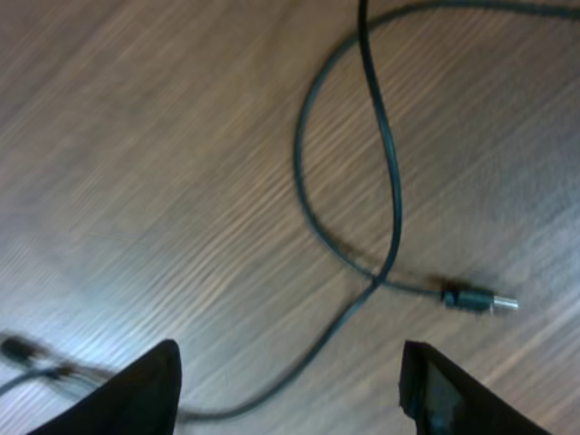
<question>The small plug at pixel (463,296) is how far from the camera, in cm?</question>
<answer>18.5</answer>
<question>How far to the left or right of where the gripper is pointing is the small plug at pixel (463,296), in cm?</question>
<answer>right 7.8</answer>
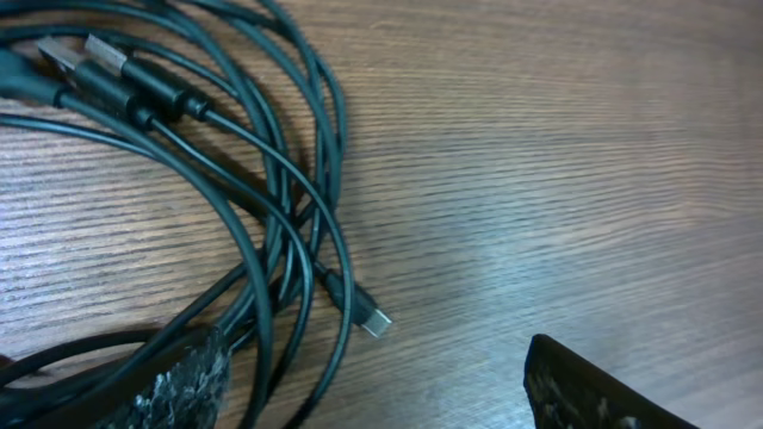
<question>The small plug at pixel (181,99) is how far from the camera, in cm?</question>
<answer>10.6</answer>
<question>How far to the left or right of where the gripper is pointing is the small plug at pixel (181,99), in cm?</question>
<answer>left 5.4</answer>
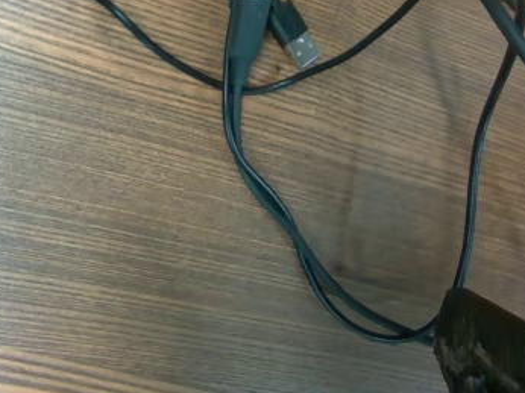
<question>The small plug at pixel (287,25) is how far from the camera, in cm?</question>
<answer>21.1</answer>
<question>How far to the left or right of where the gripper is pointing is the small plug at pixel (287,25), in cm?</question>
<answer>right 3.4</answer>
